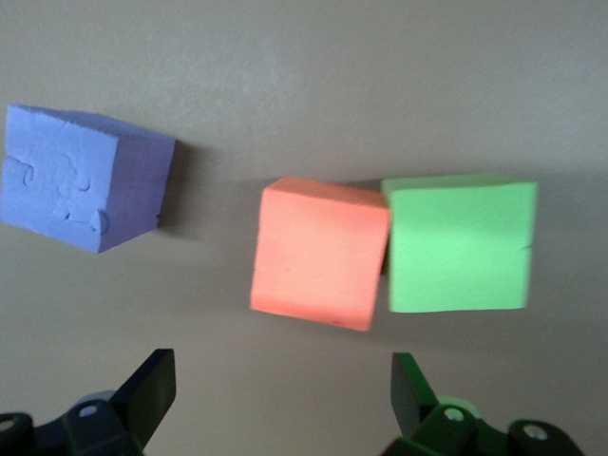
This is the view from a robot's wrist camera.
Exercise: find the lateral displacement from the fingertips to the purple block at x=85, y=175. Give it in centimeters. 9.7 centimeters to the left
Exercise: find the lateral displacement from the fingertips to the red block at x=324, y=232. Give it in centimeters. 1.8 centimeters to the right
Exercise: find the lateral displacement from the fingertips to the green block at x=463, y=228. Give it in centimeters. 7.8 centimeters to the right
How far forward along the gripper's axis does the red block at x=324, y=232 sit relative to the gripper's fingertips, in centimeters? Roughly 0.9 centimeters
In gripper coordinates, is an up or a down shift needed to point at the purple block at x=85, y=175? Up
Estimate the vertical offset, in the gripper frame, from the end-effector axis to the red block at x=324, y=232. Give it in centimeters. 6.2 centimeters up
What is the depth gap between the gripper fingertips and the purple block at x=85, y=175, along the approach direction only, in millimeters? Roughly 21 millimeters
